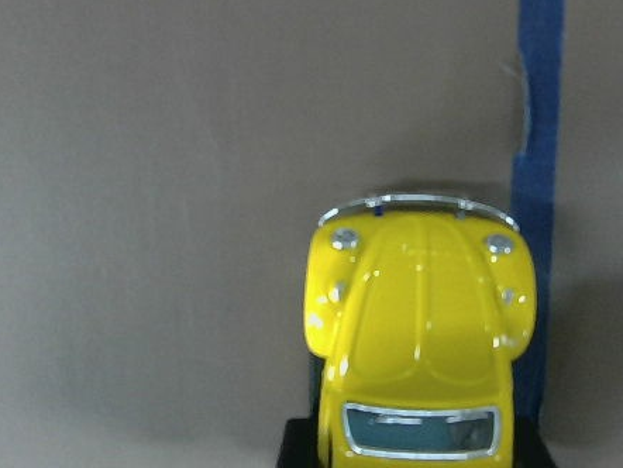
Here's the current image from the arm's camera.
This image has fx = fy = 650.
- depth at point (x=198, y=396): 16.2 cm
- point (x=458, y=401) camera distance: 12.8 cm
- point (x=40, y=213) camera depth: 15.6 cm
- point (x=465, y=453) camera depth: 12.7 cm
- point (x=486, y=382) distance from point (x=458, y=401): 0.7 cm
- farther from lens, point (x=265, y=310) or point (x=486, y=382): point (x=265, y=310)
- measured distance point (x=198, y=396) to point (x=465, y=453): 6.8 cm
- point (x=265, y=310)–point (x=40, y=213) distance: 5.7 cm
